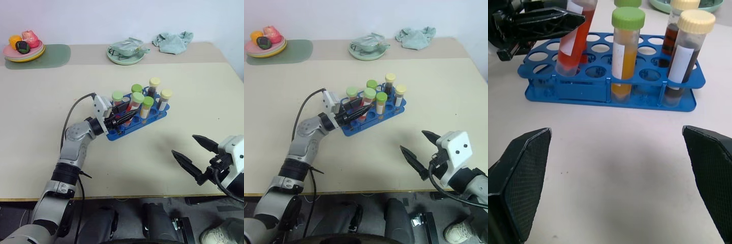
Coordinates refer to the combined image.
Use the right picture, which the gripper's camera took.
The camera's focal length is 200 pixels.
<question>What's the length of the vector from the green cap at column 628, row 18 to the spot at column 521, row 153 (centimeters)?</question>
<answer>17.6 centimeters</answer>
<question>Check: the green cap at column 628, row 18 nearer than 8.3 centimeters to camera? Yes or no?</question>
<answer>no</answer>
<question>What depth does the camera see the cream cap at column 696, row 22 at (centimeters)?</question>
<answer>19.8 centimeters</answer>
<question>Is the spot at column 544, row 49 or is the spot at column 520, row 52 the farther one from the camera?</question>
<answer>the spot at column 544, row 49</answer>
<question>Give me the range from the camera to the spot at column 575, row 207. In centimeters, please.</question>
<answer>18.5 centimeters</answer>
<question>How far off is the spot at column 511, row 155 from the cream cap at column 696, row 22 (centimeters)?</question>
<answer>20.7 centimeters</answer>
